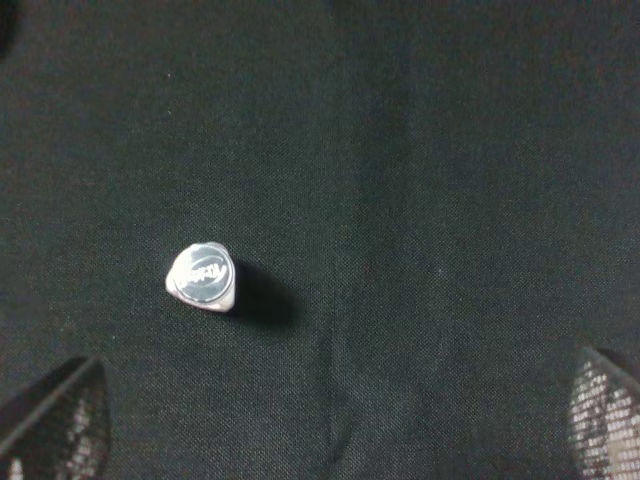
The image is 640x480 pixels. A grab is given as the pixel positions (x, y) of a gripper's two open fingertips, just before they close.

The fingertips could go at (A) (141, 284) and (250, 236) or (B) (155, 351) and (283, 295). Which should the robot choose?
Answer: A

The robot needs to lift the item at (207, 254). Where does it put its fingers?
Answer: [[159, 290], [250, 266]]

